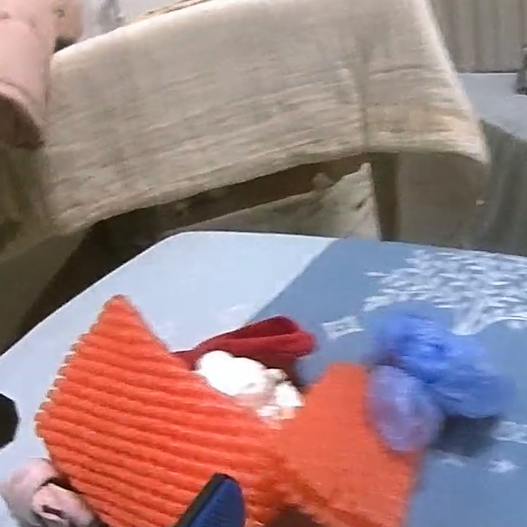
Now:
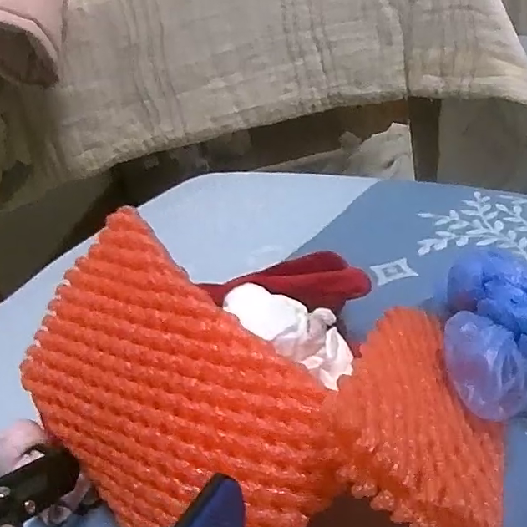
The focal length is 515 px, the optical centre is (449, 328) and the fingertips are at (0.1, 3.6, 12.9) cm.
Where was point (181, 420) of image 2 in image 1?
[166, 455]
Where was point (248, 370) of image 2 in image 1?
[216, 417]
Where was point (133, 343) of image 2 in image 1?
[128, 399]
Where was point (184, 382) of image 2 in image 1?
[168, 426]
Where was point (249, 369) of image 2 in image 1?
[217, 416]
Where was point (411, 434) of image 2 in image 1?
[337, 463]
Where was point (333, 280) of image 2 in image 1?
[287, 341]
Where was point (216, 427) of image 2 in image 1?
[193, 459]
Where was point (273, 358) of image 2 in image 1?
[235, 408]
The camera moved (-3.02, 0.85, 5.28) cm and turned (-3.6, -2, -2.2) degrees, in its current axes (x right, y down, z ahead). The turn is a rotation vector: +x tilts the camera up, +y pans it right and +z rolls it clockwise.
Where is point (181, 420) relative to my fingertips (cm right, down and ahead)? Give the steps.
Same point in image 1: (166, 455)
Lens distortion: too large to triangulate
Depth ≈ 14.8 cm
Right of the camera ≈ -8.7 cm
Down from the camera ≈ 3.0 cm
Offset = (right, down, depth) - fingertips = (-8.7, 3.0, 14.8) - (0.1, 3.6, 12.9) = (-8.8, -0.6, 1.9) cm
Between the fingers? no
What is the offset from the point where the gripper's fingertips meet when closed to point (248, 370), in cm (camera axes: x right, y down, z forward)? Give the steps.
Same point in image 1: (216, 417)
Lens distortion: too large to triangulate
Depth ≈ 15.3 cm
Right of the camera ≈ -6.3 cm
Down from the camera ≈ 1.3 cm
Offset = (right, down, depth) - fingertips = (-6.3, 1.3, 15.3) - (0.1, 3.6, 12.9) = (-6.4, -2.3, 2.4) cm
Between the fingers? no
